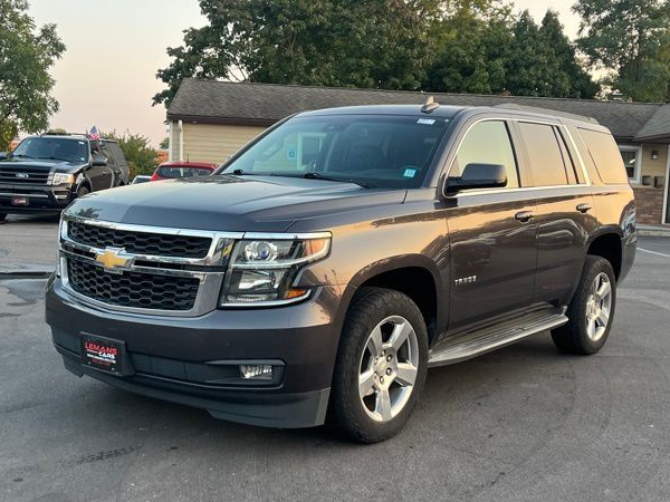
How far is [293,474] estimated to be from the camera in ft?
11.5

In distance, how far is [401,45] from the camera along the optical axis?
128ft

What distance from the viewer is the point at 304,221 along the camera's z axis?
3.45 metres

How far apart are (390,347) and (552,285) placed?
2.03m

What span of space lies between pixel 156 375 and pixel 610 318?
14.6 feet

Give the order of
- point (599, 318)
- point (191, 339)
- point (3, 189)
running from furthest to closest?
point (3, 189)
point (599, 318)
point (191, 339)

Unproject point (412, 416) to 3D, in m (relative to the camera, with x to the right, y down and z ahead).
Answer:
(0.50, 1.06, 4.37)

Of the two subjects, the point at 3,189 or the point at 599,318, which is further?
the point at 3,189

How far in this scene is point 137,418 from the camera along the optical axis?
418 centimetres

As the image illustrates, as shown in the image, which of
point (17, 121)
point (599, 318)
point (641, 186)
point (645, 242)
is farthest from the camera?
point (17, 121)

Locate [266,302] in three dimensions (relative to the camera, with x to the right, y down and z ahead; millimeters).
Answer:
(-335, 254, 3357)

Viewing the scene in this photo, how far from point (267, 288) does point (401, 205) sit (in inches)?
41.7

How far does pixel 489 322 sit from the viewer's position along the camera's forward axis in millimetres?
4840

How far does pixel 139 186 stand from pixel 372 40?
116 feet

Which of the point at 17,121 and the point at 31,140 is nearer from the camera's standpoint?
the point at 31,140

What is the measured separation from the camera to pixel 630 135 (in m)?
24.1

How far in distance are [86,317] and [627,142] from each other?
79.2ft

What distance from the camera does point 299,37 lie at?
3842cm

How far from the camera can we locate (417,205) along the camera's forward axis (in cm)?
409

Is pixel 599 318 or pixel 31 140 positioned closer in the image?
pixel 599 318

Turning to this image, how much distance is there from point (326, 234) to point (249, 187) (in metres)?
0.84

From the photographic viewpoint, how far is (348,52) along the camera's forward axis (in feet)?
127

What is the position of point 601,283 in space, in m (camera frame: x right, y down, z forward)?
(2.40, 0.30, 6.17)
